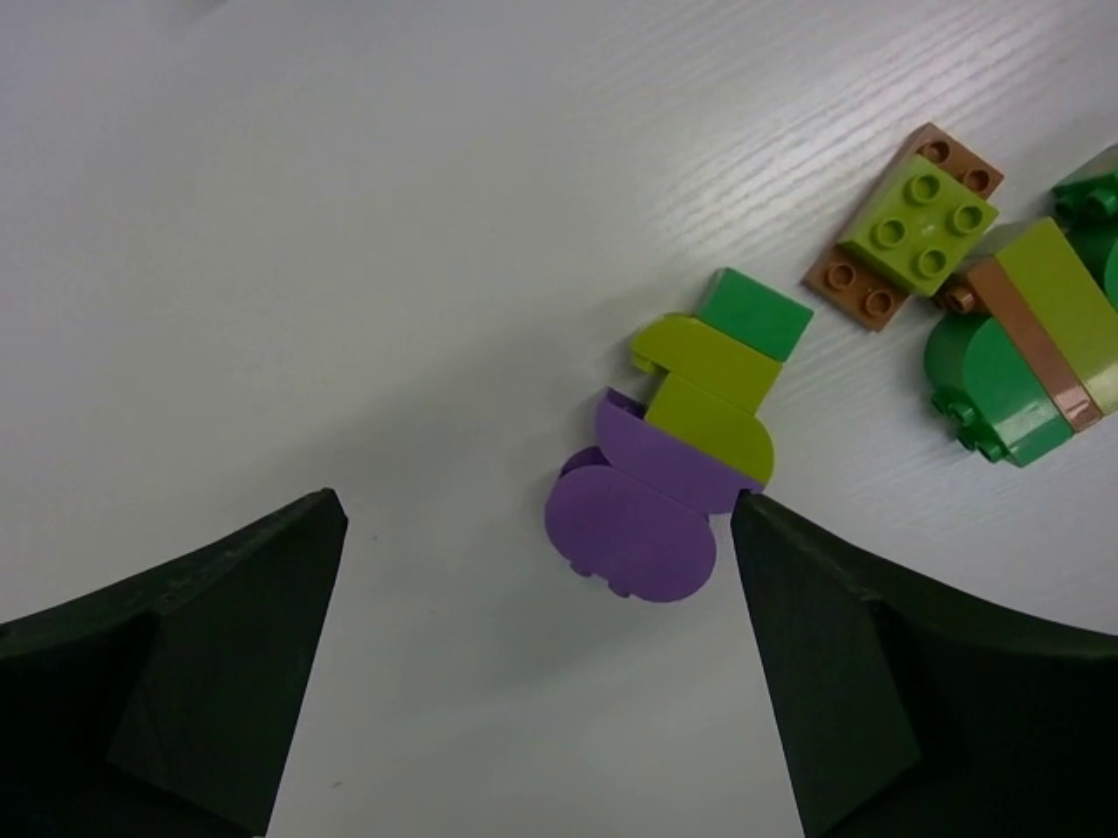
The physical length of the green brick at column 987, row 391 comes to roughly 2.1 in.
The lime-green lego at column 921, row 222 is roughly 1.3 in across.
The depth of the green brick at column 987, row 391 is 8.5 in.
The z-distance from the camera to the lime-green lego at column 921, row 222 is 8.3 in.
